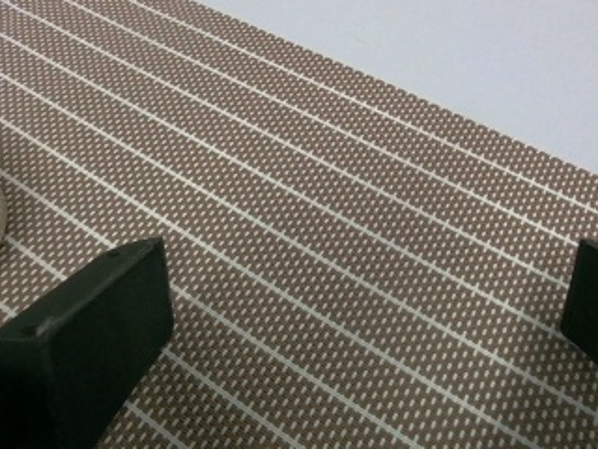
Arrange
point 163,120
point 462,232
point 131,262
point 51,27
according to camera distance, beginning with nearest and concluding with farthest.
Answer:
1. point 131,262
2. point 462,232
3. point 163,120
4. point 51,27

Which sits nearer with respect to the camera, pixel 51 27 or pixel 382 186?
pixel 382 186

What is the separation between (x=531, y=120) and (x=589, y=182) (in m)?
0.03

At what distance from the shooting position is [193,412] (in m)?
0.09

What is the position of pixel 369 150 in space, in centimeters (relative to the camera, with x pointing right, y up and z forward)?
(2.1, 2.2, 11.9)

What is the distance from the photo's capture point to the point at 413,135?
12.0cm

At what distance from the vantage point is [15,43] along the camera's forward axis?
0.490ft

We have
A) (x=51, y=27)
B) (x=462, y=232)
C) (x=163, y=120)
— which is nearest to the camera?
(x=462, y=232)

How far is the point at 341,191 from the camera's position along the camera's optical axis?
113 millimetres

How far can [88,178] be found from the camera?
0.394ft

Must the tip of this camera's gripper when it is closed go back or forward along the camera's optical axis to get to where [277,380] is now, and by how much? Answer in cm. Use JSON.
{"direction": "back", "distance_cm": 2.1}

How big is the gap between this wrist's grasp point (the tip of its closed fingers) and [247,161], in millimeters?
43

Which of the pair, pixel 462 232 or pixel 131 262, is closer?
pixel 131 262

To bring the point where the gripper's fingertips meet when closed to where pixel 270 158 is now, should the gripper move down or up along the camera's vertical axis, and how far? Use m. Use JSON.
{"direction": "up", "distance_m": 0.027}

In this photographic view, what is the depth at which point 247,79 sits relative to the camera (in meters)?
0.14

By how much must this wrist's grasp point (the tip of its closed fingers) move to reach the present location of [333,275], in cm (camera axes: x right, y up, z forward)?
(-1.0, -0.5, -1.1)

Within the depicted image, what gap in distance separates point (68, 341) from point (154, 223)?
0.06 metres

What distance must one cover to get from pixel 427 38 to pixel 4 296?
0.489 ft

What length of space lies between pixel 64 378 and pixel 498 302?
8.9cm

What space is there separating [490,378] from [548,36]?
0.406ft

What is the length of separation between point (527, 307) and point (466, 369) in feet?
0.07

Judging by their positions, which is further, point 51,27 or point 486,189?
point 51,27

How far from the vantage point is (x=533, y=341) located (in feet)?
0.30

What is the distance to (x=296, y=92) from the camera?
0.430ft

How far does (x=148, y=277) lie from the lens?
7.8 cm

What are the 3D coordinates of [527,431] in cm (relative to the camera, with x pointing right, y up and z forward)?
(4.9, -4.4, 8.2)

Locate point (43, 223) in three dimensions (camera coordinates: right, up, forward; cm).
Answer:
(-6.8, 0.0, 11.4)
